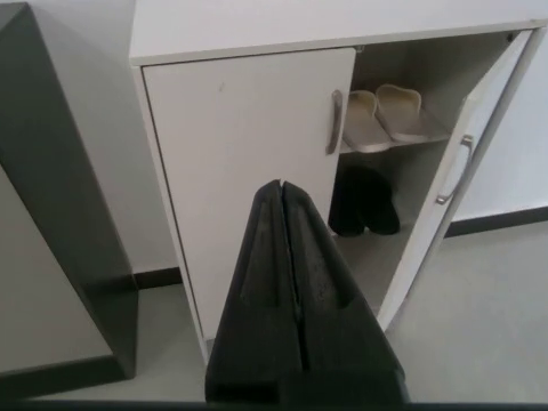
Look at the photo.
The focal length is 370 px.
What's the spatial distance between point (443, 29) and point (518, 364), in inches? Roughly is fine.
Roughly 38 in.
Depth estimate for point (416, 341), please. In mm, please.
Roughly 1041 mm.
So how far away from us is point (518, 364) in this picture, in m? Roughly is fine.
Roughly 1.02 m.
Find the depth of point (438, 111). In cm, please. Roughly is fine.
Roughly 67 cm.
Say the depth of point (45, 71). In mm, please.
Roughly 607 mm.
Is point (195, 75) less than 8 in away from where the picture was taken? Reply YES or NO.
NO.
